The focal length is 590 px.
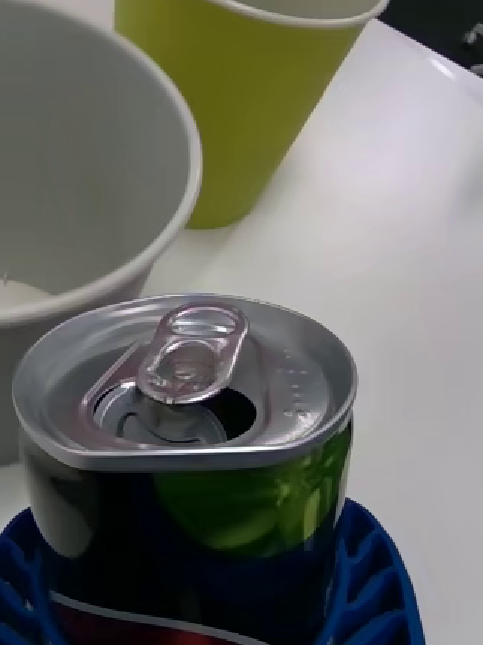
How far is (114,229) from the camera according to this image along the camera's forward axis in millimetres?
385

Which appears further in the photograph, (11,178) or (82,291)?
(11,178)

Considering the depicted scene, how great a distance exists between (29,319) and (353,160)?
557 millimetres

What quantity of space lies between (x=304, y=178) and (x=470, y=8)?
2861 millimetres

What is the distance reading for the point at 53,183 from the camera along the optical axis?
1.264ft

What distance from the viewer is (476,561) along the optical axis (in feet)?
1.536

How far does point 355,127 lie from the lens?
72.1cm

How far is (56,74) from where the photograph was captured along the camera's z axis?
0.328m

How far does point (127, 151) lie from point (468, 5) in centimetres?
319.5

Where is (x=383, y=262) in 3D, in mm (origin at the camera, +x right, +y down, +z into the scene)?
(144, -61, 611)

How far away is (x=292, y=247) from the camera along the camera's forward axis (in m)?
0.583

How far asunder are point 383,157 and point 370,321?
9.66 inches

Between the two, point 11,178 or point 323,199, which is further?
point 323,199

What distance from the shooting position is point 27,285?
0.464 meters

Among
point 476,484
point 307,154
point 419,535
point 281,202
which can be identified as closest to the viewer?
point 419,535

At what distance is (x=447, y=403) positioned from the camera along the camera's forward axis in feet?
1.776

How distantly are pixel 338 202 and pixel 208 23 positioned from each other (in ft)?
1.006

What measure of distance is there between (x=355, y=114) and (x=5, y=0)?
51.7cm

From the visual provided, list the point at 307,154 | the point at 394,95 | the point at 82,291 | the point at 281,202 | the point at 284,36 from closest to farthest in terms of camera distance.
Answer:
the point at 82,291 < the point at 284,36 < the point at 281,202 < the point at 307,154 < the point at 394,95

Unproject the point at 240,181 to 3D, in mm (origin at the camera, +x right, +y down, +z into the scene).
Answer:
(-2, -123, 512)

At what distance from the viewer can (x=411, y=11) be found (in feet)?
9.001

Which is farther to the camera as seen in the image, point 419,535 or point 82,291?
point 419,535

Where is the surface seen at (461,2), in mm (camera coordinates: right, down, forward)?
(1077, -1573, 2924)
